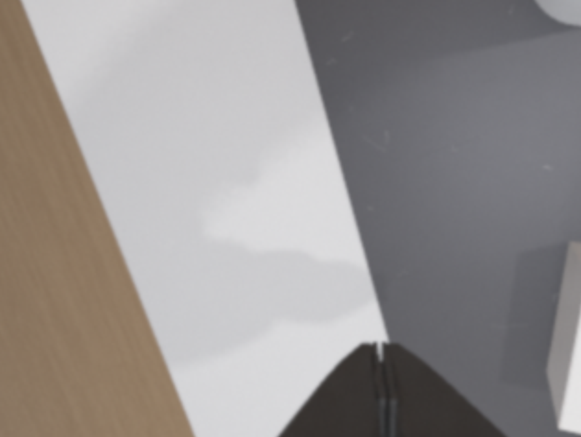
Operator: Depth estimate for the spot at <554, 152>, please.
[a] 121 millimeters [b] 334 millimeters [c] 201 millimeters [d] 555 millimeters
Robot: [c]
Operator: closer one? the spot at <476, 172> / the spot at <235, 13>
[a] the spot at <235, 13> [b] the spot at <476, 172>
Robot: [b]
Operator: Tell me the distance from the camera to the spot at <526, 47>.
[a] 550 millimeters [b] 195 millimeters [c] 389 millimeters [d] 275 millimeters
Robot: [b]
